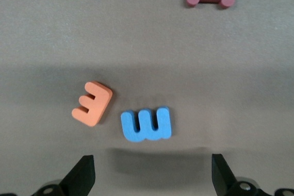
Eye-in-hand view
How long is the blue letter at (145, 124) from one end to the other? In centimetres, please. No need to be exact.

4

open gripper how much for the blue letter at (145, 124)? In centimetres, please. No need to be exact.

2

